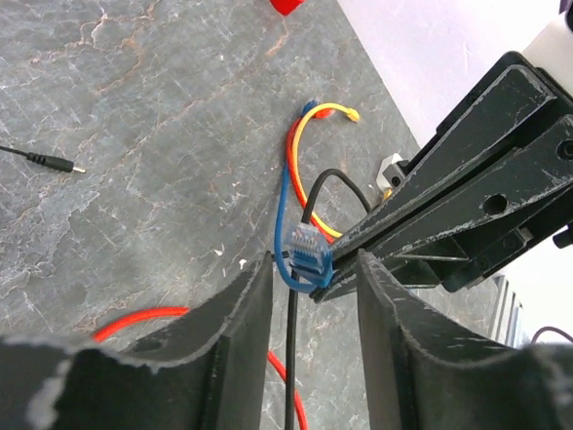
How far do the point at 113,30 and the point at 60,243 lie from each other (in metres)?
0.197

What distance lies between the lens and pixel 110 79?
1.147 ft

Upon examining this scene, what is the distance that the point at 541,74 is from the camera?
0.163 metres

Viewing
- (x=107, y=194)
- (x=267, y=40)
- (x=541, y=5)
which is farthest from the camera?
(x=541, y=5)

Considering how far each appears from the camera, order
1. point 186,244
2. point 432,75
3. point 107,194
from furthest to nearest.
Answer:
point 432,75, point 186,244, point 107,194

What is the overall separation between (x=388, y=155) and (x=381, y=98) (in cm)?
12.3

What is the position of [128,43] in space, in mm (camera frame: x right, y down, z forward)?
(-137, -149, 375)

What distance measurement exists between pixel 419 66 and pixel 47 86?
2.003 ft

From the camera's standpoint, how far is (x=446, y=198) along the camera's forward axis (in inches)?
6.63

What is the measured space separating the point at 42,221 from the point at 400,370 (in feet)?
0.889

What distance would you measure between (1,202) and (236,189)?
0.186 m

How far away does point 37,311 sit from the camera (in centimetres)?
25.8

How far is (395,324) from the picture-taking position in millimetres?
83

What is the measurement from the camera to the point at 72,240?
0.286m

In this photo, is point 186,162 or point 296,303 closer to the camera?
point 186,162

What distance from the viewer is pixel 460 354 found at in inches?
2.51

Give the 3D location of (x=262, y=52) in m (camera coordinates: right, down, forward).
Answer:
(-0.028, -0.198, 0.514)

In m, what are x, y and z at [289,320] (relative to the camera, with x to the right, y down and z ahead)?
(0.004, 0.096, 0.389)

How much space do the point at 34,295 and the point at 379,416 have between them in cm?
23.7

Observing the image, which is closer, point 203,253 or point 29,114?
point 29,114

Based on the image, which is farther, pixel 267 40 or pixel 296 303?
pixel 267 40

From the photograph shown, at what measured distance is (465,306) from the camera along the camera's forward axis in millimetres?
654

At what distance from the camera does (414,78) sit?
29.31 inches
